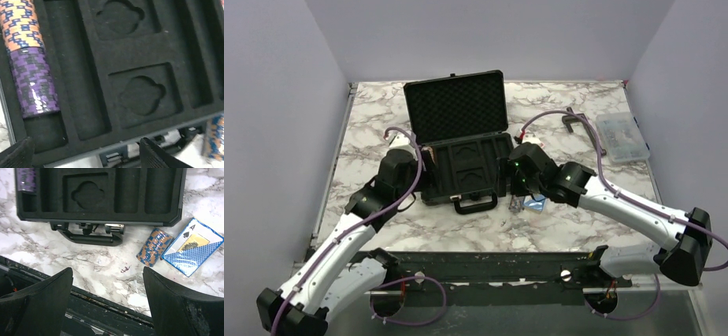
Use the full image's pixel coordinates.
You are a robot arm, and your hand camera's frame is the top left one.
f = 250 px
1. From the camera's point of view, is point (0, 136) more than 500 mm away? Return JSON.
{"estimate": false}
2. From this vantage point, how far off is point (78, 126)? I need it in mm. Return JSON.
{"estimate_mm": 277}
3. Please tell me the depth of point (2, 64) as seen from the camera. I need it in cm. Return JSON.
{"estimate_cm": 24.7}
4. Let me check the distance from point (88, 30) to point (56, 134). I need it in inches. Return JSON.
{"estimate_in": 4.9}
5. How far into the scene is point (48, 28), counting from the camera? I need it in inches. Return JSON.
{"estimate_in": 10.8}
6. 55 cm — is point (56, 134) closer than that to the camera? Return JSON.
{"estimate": true}
